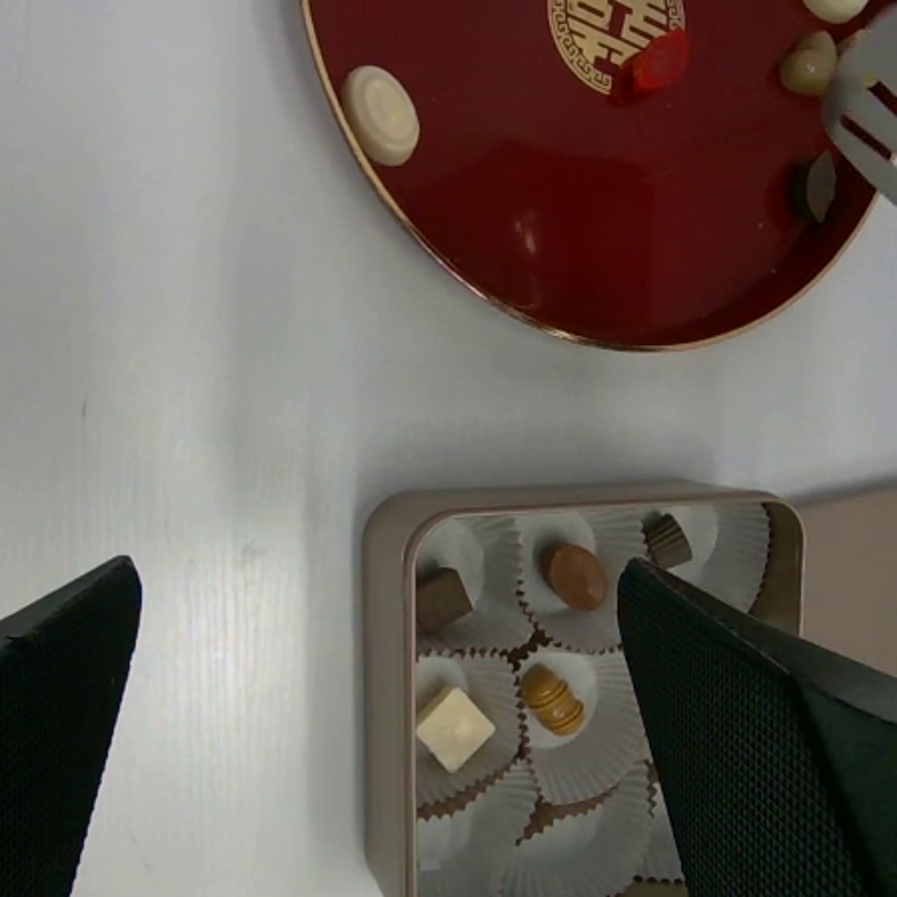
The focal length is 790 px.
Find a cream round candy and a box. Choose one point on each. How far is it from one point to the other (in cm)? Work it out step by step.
Cream round candy: pixel (382, 118), depth: about 30.5 cm
Box: pixel (884, 574), depth: about 42.5 cm
Offset in the image plane: about 33.3 cm
Depth offset = 42.5 - 30.5 = 12.0 cm
Distance = sqrt(offset in the image plane^2 + depth offset^2) = sqrt(33.3^2 + 12.0^2) = 35.4 cm
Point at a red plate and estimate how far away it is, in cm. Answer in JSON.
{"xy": [622, 218], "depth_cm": 35.3}
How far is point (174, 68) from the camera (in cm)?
29.2
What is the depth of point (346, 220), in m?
0.318
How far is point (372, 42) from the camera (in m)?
0.311
